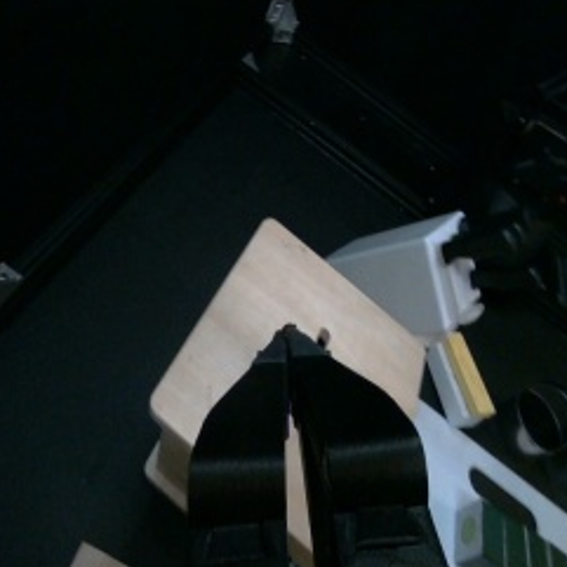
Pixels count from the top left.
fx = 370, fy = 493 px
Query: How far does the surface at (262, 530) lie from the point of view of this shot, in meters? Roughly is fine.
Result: 0.07
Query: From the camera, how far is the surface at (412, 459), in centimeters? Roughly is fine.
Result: 7
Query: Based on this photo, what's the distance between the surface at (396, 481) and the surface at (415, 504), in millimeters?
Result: 5
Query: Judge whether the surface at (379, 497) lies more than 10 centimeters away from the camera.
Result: Nope
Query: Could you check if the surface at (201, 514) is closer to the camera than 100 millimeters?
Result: Yep
